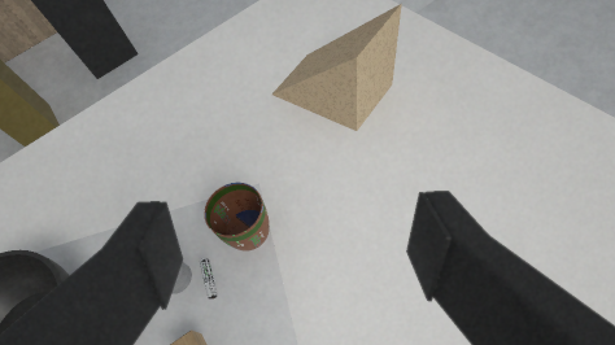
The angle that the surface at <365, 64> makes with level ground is 90 deg.
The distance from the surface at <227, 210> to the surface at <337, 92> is 18.4 cm.
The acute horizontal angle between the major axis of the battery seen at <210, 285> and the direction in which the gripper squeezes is 72 deg.
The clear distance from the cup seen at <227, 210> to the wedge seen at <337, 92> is 15.0 cm.
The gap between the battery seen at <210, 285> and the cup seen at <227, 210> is 2.7 cm.
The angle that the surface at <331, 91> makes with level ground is 90 deg.
